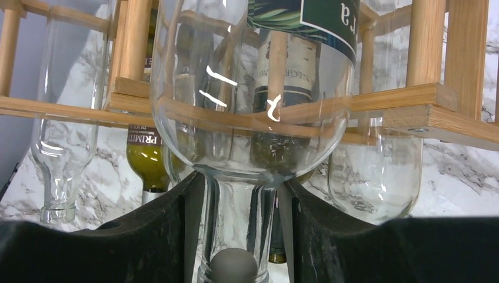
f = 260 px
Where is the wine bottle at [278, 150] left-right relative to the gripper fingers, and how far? 0.6 in to the right
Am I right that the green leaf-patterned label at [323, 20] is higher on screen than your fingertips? yes
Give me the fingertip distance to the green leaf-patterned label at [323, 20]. 3.5 in
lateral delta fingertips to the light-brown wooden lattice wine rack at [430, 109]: 3.0 in to the right
